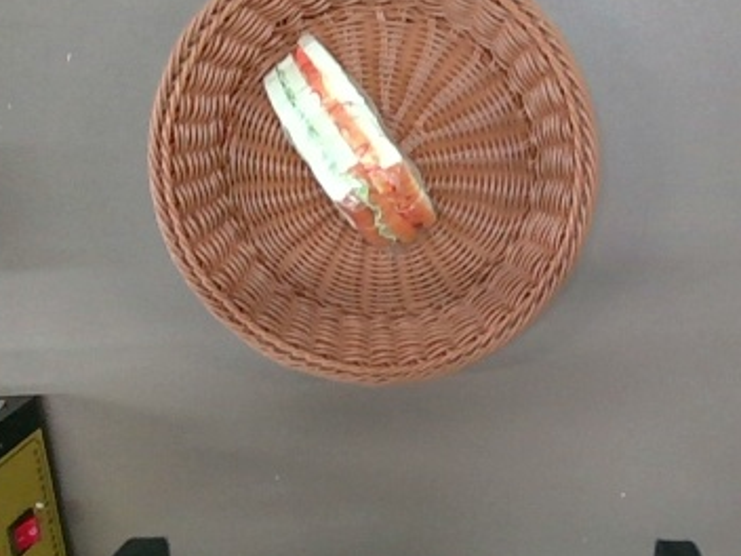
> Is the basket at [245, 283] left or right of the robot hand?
For the basket at [245, 283], it's left.
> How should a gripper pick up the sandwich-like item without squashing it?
Grip it gently across its narrow sides and lift it straight up.
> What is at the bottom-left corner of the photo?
It is part of a yellow and black box-like object with a red switch-like part.
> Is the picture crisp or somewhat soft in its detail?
It is somewhat soft, with fine details slightly blurred.
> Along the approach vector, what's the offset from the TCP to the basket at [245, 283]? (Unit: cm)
It's 41.6 cm.
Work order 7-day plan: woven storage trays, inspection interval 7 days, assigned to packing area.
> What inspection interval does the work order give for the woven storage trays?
7 days
